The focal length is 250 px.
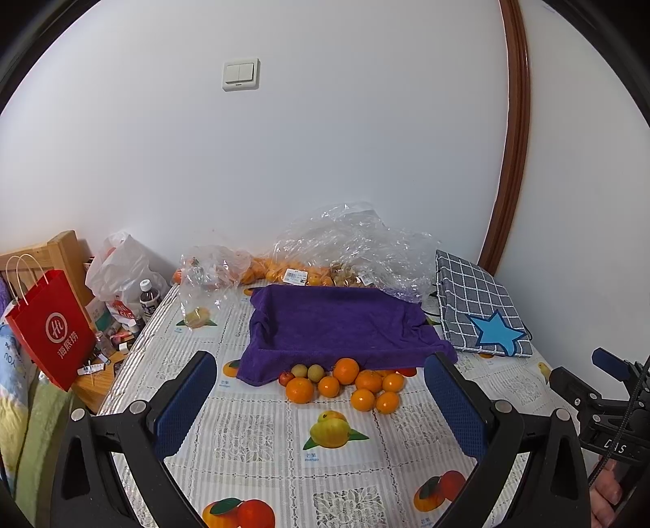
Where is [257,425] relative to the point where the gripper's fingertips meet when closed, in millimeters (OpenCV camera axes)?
(-85, 158, 159)

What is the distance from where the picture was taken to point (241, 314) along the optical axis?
50.7cm

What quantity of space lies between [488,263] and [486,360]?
0.462m

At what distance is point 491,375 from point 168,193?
2.918ft

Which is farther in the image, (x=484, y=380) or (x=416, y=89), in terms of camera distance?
(x=416, y=89)

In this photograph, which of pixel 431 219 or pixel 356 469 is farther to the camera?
pixel 431 219

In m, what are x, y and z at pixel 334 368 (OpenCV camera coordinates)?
(0.020, 0.131, 0.365)

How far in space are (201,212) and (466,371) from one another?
736mm

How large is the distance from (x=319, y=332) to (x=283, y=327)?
0.231 ft

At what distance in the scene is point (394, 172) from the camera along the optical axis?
0.600 metres

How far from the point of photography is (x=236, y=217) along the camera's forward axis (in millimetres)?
632

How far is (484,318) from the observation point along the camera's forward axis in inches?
19.97

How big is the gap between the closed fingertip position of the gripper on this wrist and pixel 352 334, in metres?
0.357

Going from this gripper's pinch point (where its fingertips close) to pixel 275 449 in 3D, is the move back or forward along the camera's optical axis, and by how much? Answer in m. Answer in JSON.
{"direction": "forward", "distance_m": 0.130}

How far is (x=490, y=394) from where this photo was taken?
33.8 centimetres

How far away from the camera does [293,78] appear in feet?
1.481

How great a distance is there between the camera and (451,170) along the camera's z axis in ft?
1.965

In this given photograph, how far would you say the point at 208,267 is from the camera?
53.5 centimetres

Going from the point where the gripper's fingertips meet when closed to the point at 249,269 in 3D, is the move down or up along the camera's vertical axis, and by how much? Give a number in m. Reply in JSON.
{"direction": "up", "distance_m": 0.066}

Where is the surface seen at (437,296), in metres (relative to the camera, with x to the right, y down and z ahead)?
(0.315, 0.039, 0.623)

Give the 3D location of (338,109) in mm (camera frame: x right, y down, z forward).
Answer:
(43, -424, 504)

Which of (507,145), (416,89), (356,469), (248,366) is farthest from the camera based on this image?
(507,145)

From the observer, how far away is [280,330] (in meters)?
0.469

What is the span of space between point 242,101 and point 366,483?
76.6cm

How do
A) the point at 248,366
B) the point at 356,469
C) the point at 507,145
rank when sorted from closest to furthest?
the point at 356,469 < the point at 248,366 < the point at 507,145

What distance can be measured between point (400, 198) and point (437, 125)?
245 mm

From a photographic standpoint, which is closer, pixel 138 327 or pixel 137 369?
pixel 137 369
